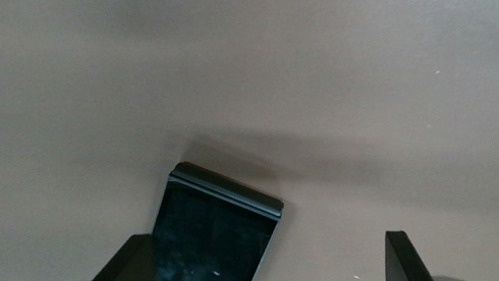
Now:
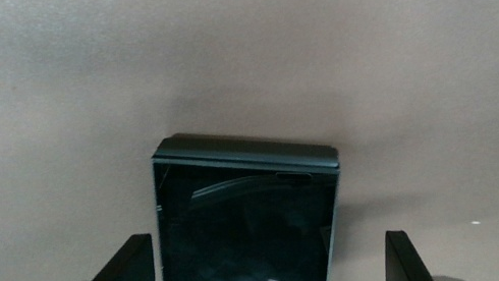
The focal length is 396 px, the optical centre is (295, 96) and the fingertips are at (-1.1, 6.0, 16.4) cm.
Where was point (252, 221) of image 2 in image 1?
[216, 232]
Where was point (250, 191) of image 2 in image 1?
[221, 213]
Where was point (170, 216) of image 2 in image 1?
[166, 213]
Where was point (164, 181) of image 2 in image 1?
[170, 191]
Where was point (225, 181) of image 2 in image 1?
[209, 203]
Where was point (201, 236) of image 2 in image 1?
[181, 231]
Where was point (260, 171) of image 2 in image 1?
[232, 204]
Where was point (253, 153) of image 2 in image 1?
[233, 192]
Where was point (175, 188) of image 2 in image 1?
[176, 197]
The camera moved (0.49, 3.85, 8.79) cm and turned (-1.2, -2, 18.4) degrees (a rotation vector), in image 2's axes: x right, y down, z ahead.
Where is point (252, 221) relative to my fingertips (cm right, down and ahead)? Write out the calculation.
In image 1: (216, 232)
Lens distortion: small
With the camera's turn undone = (216, 232) rotated by (1.2, 2, -18.4) degrees = (276, 238)
Parallax in x = 276 - 252 = 24 px
Pixels from centre = 276 - 295 = -19 px
Depth = (focal length * move right - pixels from centre * move ahead) / parallax = (396 * 0.49 - (-19) * 8.79) / 24 = (194.04 - (-167.01)) / 24 = 361.05 / 24 = 15.0 cm
Right of the camera = (x - centre x) * depth / focal length = (252 - 295) * 15.0 / 396 = -1.6 cm
Down from the camera = (y - centre y) * depth / focal length = (221 - 96) * 15.0 / 396 = 4.7 cm
Offset = (right, down, depth) - fingertips = (-1.6, 4.7, 15.0) - (-1.1, 6.0, 16.4) = (-0.5, -1.3, -1.4) cm
Between the fingers? maybe
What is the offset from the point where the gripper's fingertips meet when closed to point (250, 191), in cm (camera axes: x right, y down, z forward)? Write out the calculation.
In image 1: (221, 213)
Lens distortion: small
With the camera's turn undone = (221, 213) rotated by (1.2, 2, -18.4) degrees = (274, 219)
Parallax in y = 219 - 191 = 28 px
Pixels from centre = 219 - 96 = 123 px
Depth = (focal length * move down - pixels from centre * move ahead) / parallax = (396 * 3.85 - 123 * 8.79) / 28 = (1524.6 - 1081.17) / 28 = 443.43 / 28 = 15.8 cm
Right of the camera = (x - centre x) * depth / focal length = (250 - 295) * 15.8 / 396 = -1.8 cm
Down from the camera = (y - centre y) * depth / focal length = (191 - 96) * 15.8 / 396 = 3.8 cm
Offset = (right, down, depth) - fingertips = (-1.8, 3.8, 15.8) - (-1.1, 6.0, 16.4) = (-0.7, -2.2, -0.6) cm
Between the fingers? no
